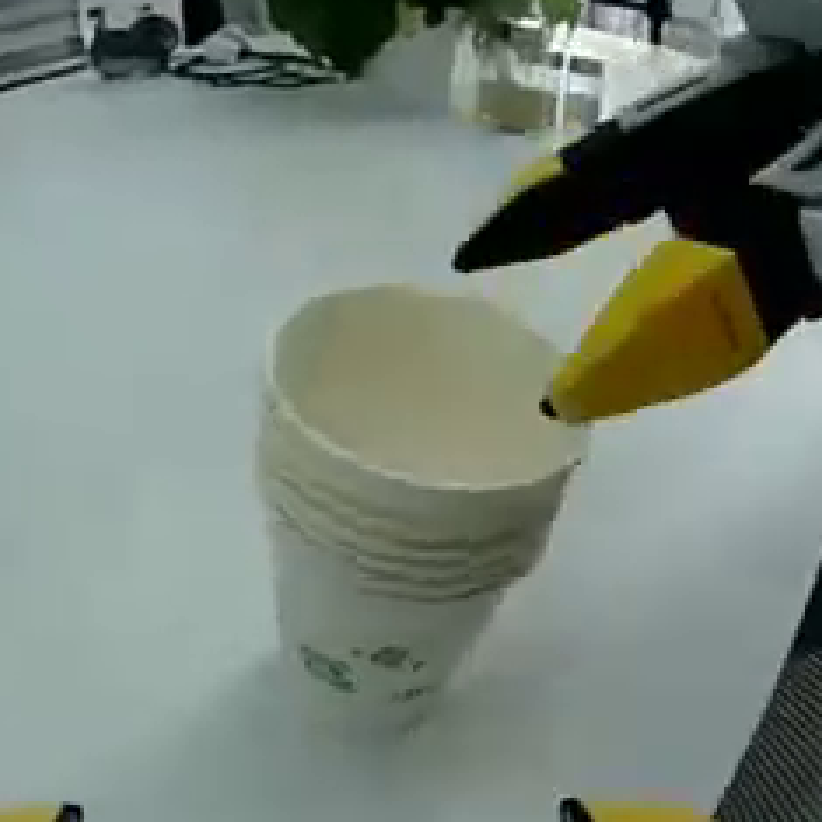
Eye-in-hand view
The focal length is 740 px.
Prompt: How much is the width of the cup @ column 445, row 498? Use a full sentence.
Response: A grasp on the cup @ column 445, row 498 requires a jaw opening of about 6.5 centimeters.

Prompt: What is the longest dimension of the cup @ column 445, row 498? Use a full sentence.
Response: Taking its longest dimension, the cup @ column 445, row 498 measures about 12.3 centimeters.

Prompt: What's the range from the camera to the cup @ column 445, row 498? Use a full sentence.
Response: Measured from the camera, the cup @ column 445, row 498 is 14.5 centimeters away.

